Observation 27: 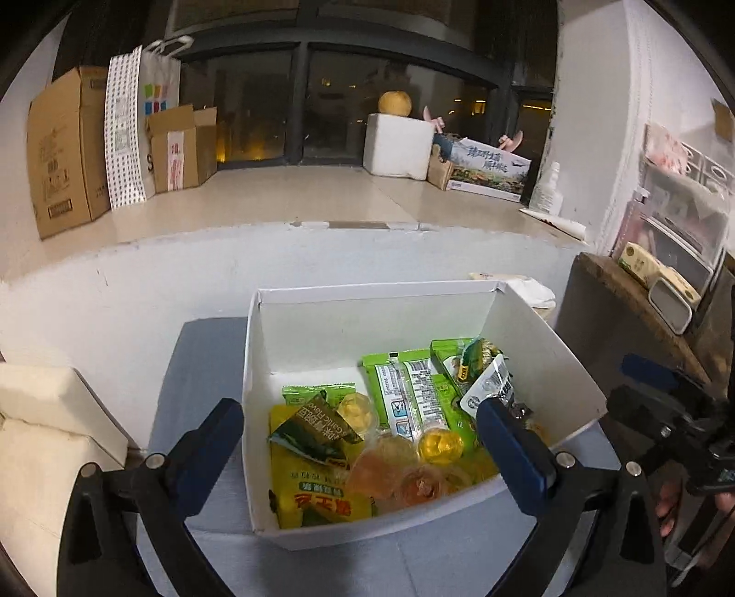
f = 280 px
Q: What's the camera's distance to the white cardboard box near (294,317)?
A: The depth is 26.9 centimetres.
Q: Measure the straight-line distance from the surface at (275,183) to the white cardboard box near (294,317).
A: About 43.3 centimetres.
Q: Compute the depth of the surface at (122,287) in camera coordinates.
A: Approximately 32.9 centimetres.
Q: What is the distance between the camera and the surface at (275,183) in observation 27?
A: I'd say 55.6 centimetres.
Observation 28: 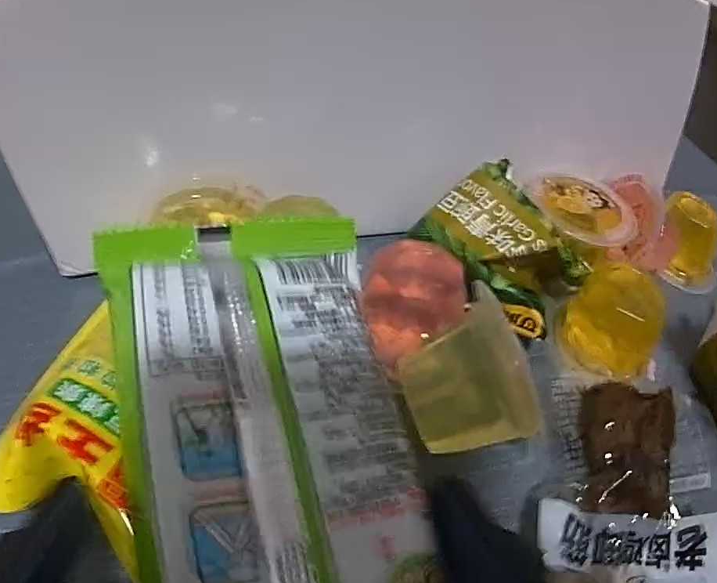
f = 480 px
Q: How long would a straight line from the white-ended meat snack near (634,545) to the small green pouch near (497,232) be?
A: My estimate is 10.4 centimetres.
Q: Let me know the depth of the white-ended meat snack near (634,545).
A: About 10.1 centimetres.
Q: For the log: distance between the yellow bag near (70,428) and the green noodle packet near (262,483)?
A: Somewhere around 5.1 centimetres.
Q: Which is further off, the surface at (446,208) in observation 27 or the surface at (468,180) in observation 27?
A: The surface at (468,180) in observation 27 lies farther out.
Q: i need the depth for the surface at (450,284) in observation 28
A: About 13.4 centimetres.
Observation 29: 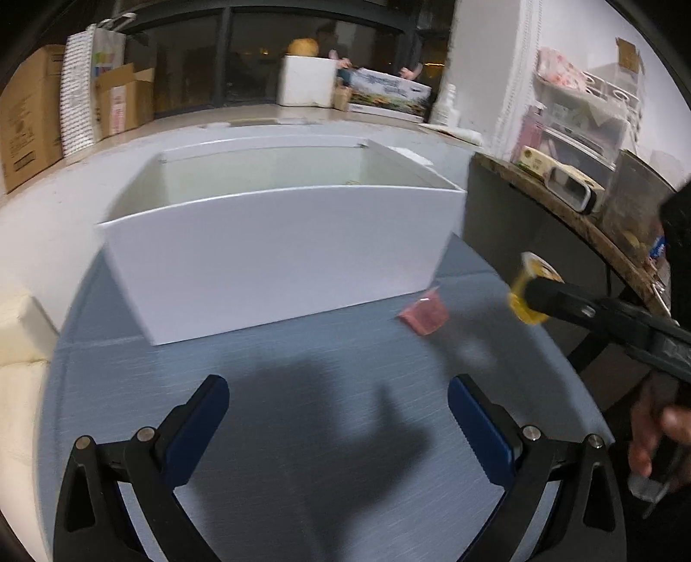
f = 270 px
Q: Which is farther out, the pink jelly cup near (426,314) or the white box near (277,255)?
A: I think the pink jelly cup.
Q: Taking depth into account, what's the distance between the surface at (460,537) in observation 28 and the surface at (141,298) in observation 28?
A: Around 9.3 centimetres, point to point.
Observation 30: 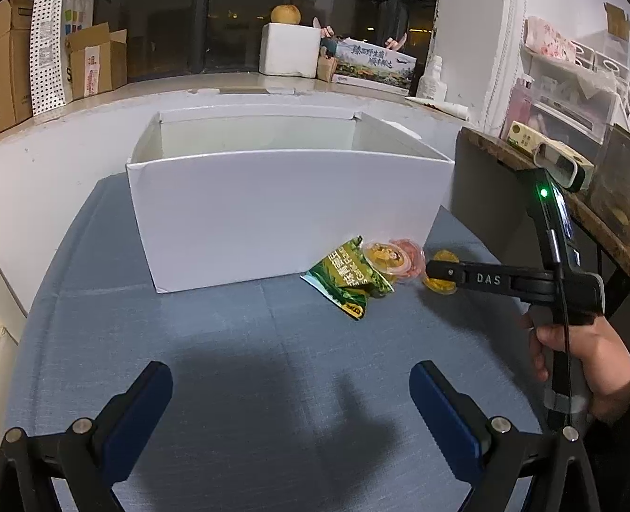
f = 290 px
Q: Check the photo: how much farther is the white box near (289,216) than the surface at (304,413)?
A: 5.3 centimetres farther.
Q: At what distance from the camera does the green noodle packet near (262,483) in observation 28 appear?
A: The camera is 8.9 centimetres from the green noodle packet near (262,483) in observation 28.
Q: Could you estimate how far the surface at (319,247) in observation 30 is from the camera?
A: About 25.4 centimetres from the camera.
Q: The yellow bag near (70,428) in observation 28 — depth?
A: Looks like 9.7 centimetres.
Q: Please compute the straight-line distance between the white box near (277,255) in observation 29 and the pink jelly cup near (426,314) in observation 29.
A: Roughly 14.1 centimetres.
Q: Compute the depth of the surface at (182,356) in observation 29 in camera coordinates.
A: It's roughly 18.4 centimetres from the lens.
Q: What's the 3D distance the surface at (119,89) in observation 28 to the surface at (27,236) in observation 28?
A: About 11.9 centimetres, straight-line.
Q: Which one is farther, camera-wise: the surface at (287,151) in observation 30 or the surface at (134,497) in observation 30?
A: The surface at (287,151) in observation 30 lies farther out.
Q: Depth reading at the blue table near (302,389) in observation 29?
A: 18.4 centimetres.
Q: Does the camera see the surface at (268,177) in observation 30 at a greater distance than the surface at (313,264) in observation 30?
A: No
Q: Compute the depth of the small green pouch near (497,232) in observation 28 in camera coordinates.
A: 15.5 centimetres from the camera.
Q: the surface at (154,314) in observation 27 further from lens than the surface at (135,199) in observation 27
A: No
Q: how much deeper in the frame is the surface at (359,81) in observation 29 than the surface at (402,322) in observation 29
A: The gap is 35.4 centimetres.
